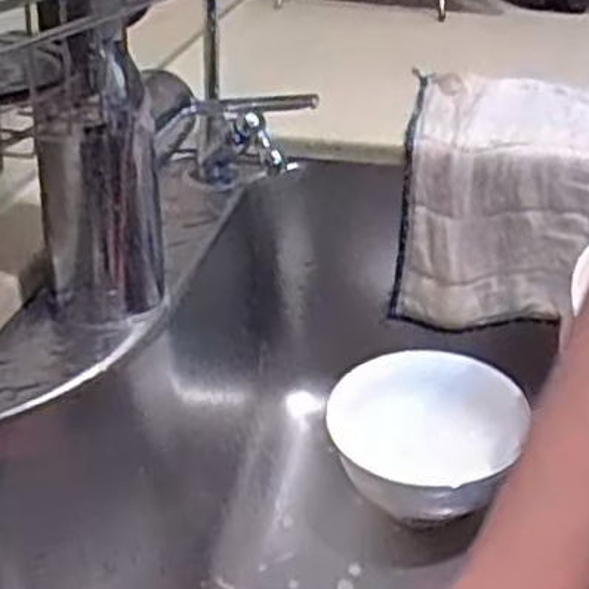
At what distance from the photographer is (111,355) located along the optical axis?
435 mm

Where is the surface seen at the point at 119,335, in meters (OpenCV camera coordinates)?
(-0.079, 0.017, 0.445)

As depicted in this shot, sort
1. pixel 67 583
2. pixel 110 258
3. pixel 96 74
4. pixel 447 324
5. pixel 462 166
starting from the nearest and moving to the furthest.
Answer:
1. pixel 96 74
2. pixel 110 258
3. pixel 67 583
4. pixel 462 166
5. pixel 447 324

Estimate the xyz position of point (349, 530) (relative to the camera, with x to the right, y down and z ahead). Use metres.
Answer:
(0.036, 0.143, 0.603)

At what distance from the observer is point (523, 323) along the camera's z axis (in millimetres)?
627

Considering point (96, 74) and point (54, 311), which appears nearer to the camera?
point (96, 74)

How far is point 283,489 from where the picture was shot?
0.617 m

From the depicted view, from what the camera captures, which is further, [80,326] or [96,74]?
[80,326]

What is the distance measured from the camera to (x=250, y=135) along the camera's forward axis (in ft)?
1.841

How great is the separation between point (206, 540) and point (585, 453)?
0.869 ft

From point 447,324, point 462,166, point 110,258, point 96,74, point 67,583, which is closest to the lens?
point 96,74

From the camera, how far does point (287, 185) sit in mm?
637

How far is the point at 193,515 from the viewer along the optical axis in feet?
1.889

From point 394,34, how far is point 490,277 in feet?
1.136

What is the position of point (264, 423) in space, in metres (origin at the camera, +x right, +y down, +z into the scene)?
(-0.019, 0.084, 0.644)

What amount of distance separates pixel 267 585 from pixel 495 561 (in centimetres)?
21.5

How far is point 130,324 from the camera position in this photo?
45.1 cm

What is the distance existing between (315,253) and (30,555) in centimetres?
27.5

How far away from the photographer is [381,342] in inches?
26.81

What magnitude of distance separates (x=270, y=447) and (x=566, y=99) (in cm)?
31.2

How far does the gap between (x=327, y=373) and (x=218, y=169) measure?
175mm

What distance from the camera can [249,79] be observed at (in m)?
0.876

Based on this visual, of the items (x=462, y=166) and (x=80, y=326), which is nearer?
(x=80, y=326)
